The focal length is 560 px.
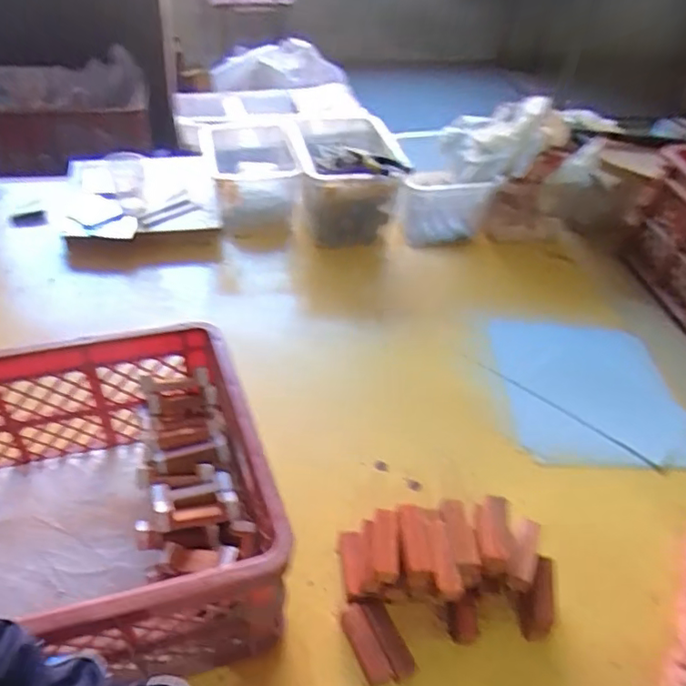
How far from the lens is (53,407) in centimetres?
61.5

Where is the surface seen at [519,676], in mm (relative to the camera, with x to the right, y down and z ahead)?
(176, 335, 547)

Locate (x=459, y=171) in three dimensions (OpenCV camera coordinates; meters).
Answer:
(0.210, -0.312, 1.171)

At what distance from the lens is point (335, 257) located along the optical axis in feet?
3.708

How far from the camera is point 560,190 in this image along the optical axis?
1.117 meters

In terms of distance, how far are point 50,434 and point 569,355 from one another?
76.3cm

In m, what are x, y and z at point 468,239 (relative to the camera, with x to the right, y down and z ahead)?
(0.224, -0.183, 1.142)

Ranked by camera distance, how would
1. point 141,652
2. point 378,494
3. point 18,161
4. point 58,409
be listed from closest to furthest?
point 141,652, point 58,409, point 378,494, point 18,161

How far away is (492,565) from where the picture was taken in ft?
1.857

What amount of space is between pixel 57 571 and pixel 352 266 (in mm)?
774

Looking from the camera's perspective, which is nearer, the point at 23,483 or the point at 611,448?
the point at 23,483

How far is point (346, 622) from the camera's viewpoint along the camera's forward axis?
1.816 ft

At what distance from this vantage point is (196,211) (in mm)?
1069

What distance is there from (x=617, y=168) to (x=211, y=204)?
721 millimetres

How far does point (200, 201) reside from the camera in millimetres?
1085

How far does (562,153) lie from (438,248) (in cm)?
26.1

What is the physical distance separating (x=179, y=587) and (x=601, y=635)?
45.4cm

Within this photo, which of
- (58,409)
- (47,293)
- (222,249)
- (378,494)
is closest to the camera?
(58,409)

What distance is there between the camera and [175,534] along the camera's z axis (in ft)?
1.635

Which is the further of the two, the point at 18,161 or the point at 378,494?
the point at 18,161

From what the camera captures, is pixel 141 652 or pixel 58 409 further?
pixel 58 409

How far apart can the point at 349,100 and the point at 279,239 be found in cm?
114.9

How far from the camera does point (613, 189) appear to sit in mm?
1138
